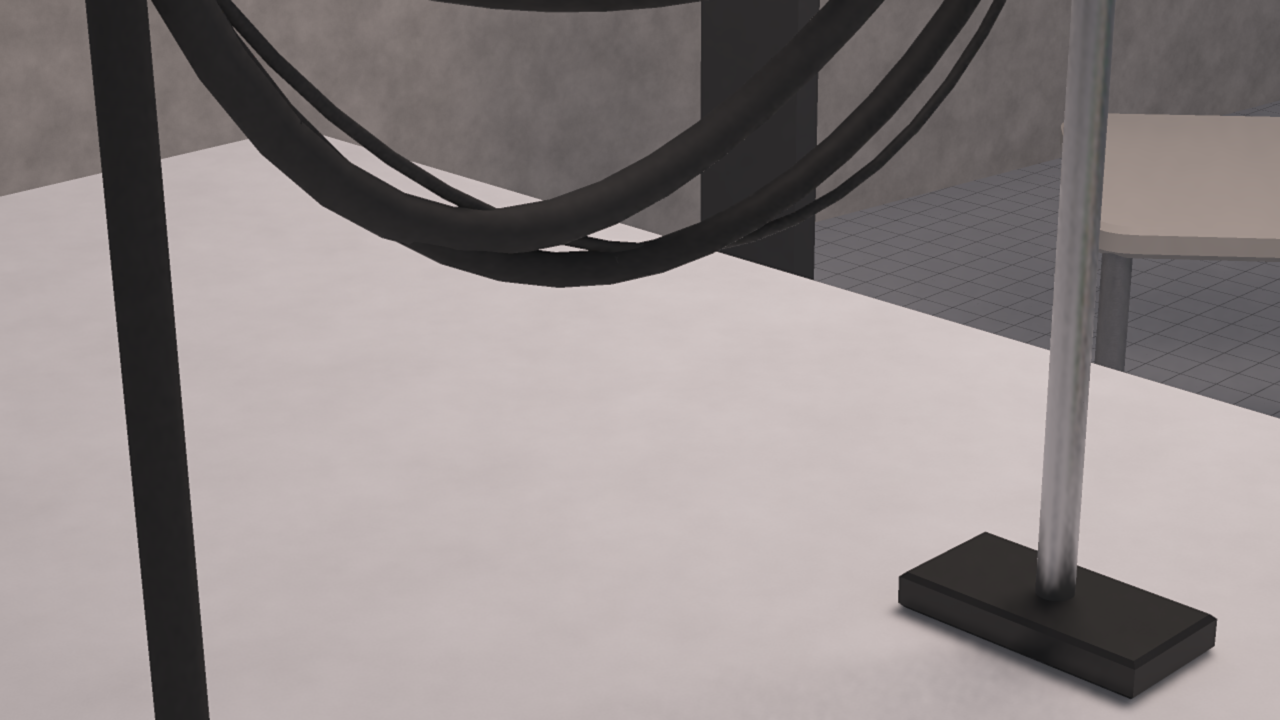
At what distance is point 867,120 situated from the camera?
66.3cm

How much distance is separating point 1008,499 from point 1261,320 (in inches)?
91.65

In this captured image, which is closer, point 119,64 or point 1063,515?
point 119,64

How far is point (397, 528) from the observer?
0.908 metres

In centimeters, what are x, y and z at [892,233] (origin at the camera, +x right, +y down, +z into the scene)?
(39.9, -20.0, 352.8)

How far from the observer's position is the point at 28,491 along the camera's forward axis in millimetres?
945

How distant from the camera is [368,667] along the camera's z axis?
79.9cm

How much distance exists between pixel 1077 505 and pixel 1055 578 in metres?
0.029

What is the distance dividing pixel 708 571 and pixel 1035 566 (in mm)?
126

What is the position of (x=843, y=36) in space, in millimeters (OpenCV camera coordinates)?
(58, -93, 642)

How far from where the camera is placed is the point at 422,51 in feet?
9.911

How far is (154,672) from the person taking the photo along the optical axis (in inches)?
20.79

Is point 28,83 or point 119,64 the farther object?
point 28,83

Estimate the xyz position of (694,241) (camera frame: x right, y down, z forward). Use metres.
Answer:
(0.015, -0.033, 0.621)

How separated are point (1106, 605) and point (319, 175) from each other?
0.399 m

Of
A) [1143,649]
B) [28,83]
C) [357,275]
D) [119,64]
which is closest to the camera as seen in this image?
[119,64]

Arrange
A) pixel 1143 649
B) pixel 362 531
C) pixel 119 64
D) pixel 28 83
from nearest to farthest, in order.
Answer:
pixel 119 64
pixel 1143 649
pixel 362 531
pixel 28 83

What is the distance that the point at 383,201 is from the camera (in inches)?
21.04

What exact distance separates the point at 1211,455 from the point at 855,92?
2636mm

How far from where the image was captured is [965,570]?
83.4 centimetres

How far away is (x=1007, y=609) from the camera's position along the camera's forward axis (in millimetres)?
804

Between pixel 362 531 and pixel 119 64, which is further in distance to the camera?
pixel 362 531

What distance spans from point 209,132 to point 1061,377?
2.204 meters
